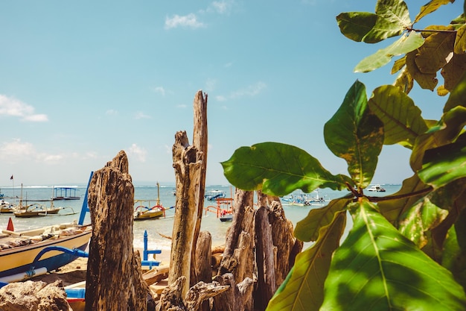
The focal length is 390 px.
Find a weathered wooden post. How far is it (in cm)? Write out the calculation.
Pixel: (187, 197)
Opposite edges: (182, 294), (199, 91)
Size in the image = √((199 - 182)² + (294 - 91)²) = 204 px
Actual size ≈ 140.0 cm
Distance = focal length × actual size / size in the image = 390 × 140.0 / 204 = 267.6 cm
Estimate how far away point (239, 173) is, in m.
1.044
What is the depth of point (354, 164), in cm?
102.7
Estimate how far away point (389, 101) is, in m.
1.028
